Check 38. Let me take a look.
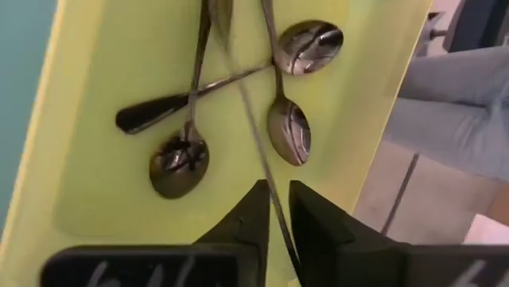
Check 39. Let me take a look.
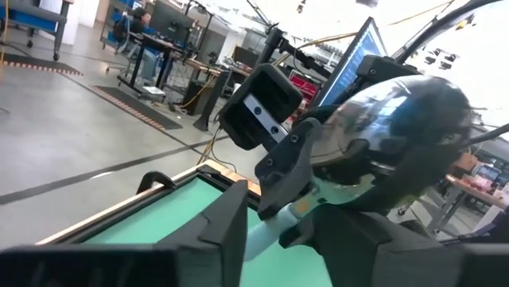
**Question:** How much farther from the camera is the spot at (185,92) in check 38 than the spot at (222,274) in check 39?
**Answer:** 11.4 cm.

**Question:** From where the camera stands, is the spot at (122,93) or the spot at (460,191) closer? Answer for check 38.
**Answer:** The spot at (122,93).

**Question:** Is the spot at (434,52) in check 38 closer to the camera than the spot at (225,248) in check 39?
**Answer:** No.

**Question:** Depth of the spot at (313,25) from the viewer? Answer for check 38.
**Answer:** 18.8 cm.

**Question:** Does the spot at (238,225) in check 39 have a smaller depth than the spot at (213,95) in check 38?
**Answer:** Yes.

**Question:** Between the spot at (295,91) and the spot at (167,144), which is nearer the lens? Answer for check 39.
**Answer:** The spot at (295,91).

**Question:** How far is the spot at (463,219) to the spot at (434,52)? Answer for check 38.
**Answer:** 199.8 cm.

